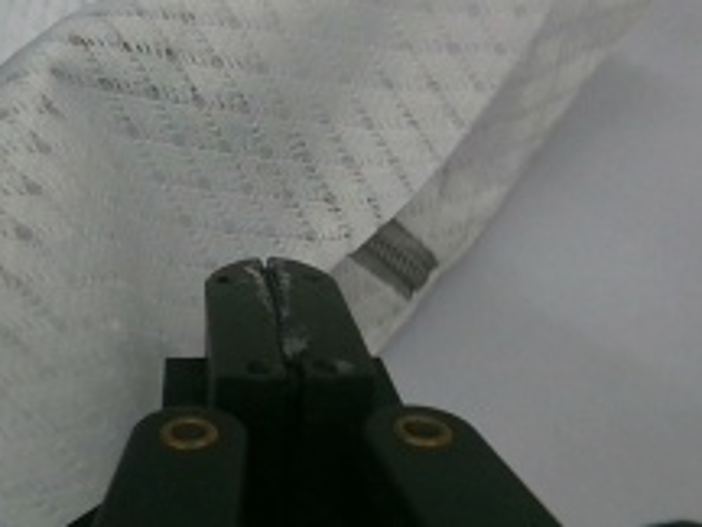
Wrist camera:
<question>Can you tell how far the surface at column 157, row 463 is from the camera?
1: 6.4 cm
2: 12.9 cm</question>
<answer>1</answer>
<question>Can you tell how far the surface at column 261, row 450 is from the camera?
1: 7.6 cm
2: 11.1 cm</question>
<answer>1</answer>
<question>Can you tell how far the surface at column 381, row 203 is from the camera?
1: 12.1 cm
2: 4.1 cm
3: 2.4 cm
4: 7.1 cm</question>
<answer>1</answer>
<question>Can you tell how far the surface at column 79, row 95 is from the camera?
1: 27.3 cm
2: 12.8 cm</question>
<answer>2</answer>
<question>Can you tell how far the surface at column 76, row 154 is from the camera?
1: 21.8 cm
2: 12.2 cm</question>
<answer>2</answer>
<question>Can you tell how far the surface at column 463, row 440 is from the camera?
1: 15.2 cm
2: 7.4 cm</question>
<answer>2</answer>
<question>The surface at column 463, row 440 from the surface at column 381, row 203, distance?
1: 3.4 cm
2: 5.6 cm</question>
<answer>2</answer>
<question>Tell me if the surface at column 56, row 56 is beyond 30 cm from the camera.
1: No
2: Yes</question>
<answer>1</answer>
